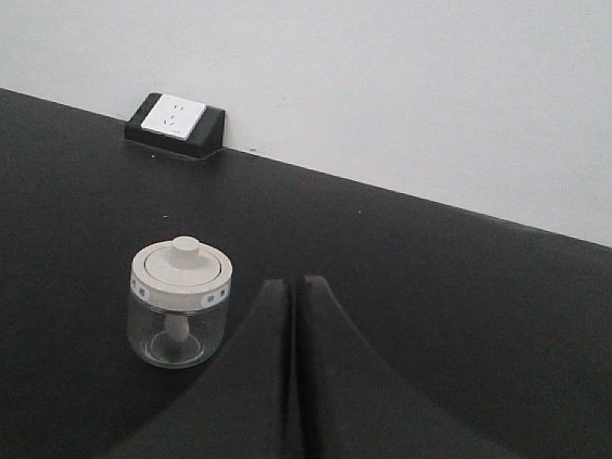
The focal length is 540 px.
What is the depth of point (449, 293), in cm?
63.0
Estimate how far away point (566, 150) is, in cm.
80.7
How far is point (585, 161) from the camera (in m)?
0.804
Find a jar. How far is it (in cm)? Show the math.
Position in the image: (179, 304)
Edges: (173, 368), (184, 236)
Size in pixels = √((184 − 173)² + (368 − 236)²) = 132 px
Real size ≈ 10.6 cm
Distance = focal length × real size ÷ size in pixels = 540 × 10.6 ÷ 132 = 43.4 cm
